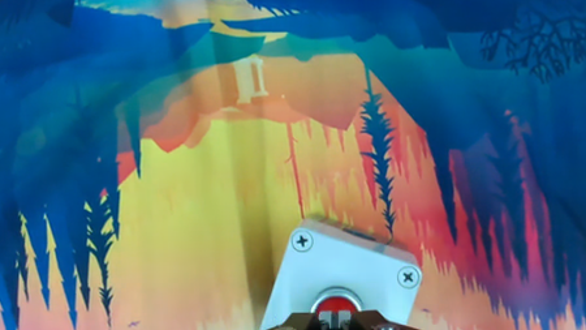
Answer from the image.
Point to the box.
column 337, row 279
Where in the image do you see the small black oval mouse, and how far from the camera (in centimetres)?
Not found.
